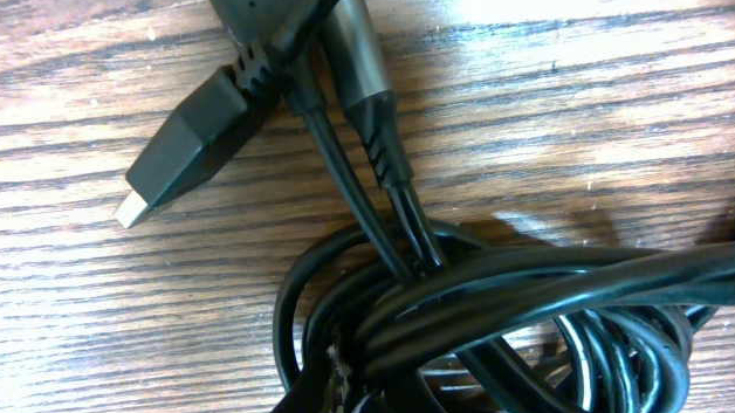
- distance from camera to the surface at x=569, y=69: 75 millimetres
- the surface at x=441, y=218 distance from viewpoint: 88 millimetres
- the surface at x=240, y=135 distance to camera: 68 millimetres
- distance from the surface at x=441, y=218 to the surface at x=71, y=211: 86 millimetres
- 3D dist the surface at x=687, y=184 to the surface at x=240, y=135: 97 millimetres
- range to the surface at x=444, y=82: 76 millimetres
